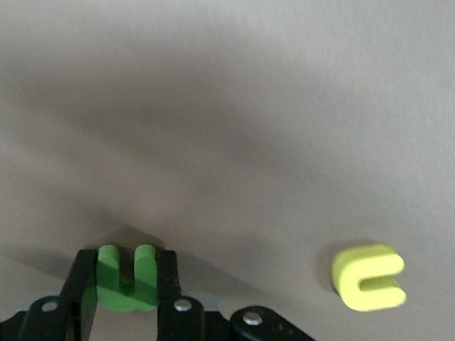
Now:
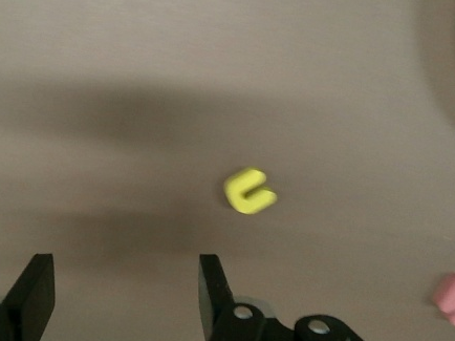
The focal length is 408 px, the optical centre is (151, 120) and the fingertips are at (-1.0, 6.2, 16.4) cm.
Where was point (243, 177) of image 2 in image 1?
[371, 258]
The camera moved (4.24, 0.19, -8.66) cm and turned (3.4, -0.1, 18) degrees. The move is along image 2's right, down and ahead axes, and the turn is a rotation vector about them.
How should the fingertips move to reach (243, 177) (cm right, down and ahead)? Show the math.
In image 1: (371, 258)
Lens distortion: small
With the camera's turn undone = (371, 258) rotated by (-3.4, 0.1, -18) degrees = (412, 208)
Disparity in x = 412 − 243 = 169 px
Pixels from centre = 412 − 151 = 261 px
Depth = (focal length × move right − pixels from centre × move ahead) ÷ disparity = (408 × 4.24 − 261 × (-8.66)) ÷ 169 = (1729.92 − (-2260.26)) ÷ 169 = 3990.18 ÷ 169 = 23.6 cm
Right of the camera = (x − centre x) × depth ÷ focal length = (243 − 151) × 23.6 ÷ 408 = 5.3 cm
Down from the camera = (y − centre y) × depth ÷ focal length = (177 − 120) × 23.6 ÷ 408 = 3.3 cm
From the fingertips = (right, down, depth) − fingertips = (5.3, 3.3, 23.6) − (-1.0, 6.2, 16.4) = (6.3, -2.9, 7.2) cm
Between the fingers? no
